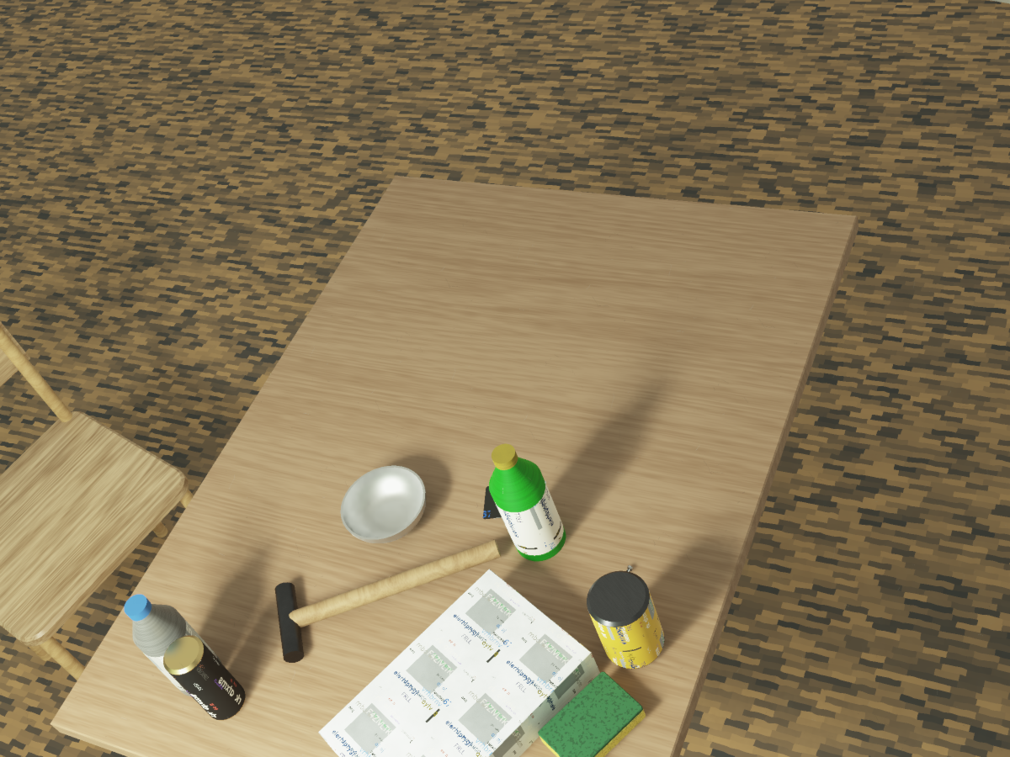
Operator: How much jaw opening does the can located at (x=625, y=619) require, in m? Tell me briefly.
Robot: 0.07 m
